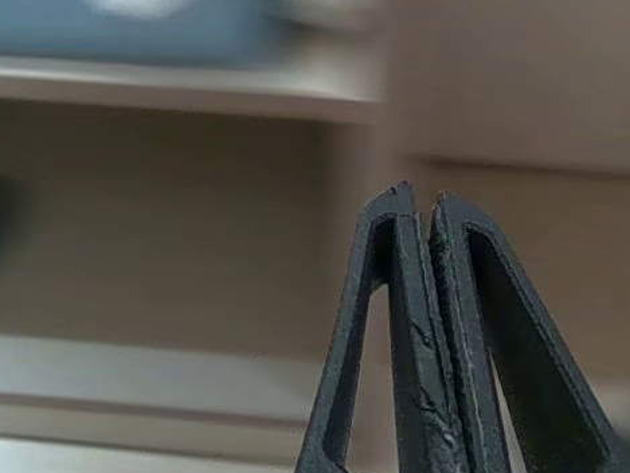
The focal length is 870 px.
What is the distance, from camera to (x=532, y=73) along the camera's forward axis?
1140 millimetres

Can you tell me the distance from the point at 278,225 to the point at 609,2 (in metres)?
0.496

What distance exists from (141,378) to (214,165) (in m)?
0.341

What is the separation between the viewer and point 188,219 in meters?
1.045

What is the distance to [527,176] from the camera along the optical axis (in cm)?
121.0

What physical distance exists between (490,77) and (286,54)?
1.889 ft

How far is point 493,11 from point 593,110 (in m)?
0.202

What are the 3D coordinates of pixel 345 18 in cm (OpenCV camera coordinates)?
(2.4, -16.4, 65.3)

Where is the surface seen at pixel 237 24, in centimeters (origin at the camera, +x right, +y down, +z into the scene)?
(-5.3, -14.7, 61.0)

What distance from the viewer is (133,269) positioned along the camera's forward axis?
0.986m

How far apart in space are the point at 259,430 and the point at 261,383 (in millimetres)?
46

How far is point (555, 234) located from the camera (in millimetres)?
1120

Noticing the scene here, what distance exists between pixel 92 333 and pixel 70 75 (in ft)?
1.194

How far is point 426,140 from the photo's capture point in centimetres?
121.7

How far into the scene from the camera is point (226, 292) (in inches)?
37.66

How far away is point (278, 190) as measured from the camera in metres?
1.079

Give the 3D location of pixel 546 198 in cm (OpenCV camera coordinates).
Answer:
(31.7, -5.3, 117.5)

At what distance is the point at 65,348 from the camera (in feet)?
2.966
